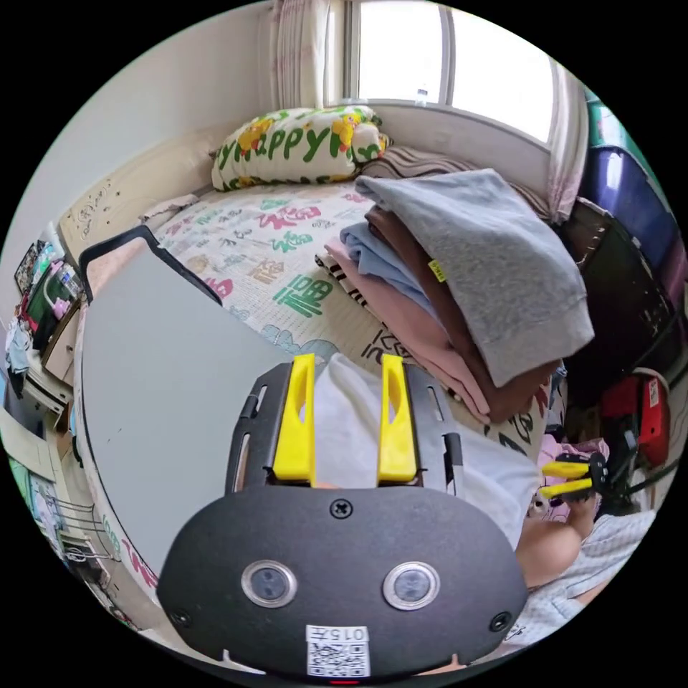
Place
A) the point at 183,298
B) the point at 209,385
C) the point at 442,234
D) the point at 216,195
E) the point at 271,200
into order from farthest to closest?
the point at 216,195 > the point at 271,200 > the point at 183,298 > the point at 209,385 > the point at 442,234

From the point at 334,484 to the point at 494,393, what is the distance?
237 millimetres

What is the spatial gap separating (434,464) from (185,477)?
0.300 metres

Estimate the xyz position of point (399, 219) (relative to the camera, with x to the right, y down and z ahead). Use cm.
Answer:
(7.1, -17.9, 23.6)

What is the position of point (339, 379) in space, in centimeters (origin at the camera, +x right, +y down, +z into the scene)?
(-1.1, 3.9, 26.8)

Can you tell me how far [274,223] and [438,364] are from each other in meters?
0.620

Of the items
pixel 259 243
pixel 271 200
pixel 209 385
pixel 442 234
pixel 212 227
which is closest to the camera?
pixel 442 234

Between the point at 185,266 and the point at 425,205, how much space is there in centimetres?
64.2

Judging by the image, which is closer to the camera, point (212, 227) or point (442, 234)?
point (442, 234)

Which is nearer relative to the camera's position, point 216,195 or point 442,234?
point 442,234

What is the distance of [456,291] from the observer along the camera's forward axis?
0.212 meters

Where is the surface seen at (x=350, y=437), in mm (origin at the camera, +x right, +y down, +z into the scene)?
(4, 104, 227)

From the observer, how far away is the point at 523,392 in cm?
22.5

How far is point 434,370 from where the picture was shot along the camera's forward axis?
0.855ft

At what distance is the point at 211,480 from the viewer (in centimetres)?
18.4

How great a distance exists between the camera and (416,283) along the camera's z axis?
0.256m

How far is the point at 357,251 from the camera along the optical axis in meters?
0.309

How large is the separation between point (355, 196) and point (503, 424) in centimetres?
91.6

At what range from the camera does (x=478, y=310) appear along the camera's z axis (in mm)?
209

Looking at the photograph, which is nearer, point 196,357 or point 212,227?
point 196,357

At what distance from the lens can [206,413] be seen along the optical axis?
0.756 ft

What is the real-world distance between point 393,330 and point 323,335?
10.7 centimetres

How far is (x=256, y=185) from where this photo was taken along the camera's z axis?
0.920 metres
